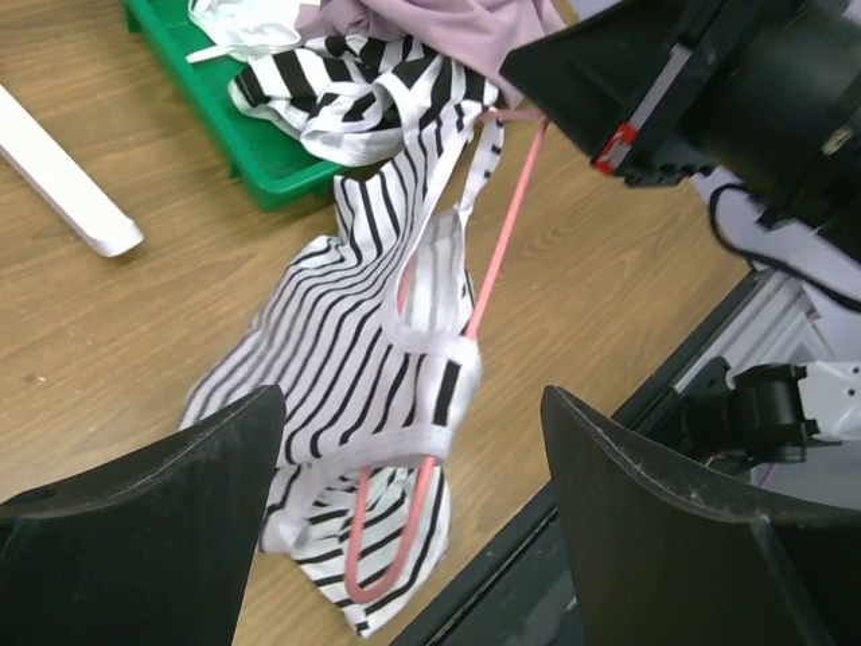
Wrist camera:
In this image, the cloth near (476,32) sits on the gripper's right.
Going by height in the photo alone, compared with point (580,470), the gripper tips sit higher.
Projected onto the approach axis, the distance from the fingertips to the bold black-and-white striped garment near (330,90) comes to 352 mm.
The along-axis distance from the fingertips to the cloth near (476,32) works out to 342 mm.
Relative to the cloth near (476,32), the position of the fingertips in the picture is lower.
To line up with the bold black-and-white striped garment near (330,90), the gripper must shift left.
